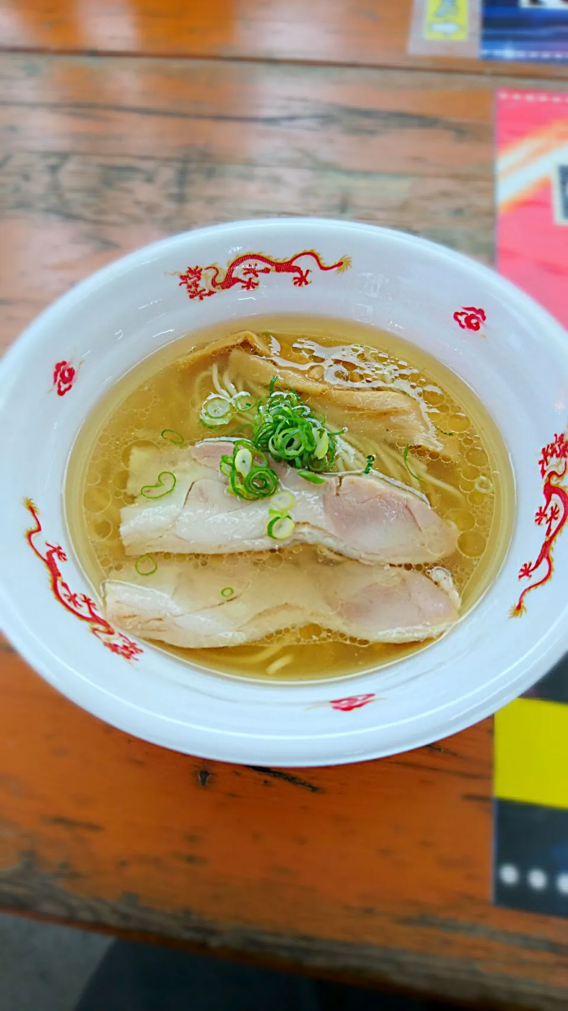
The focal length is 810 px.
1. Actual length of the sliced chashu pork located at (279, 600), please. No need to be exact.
5 inches
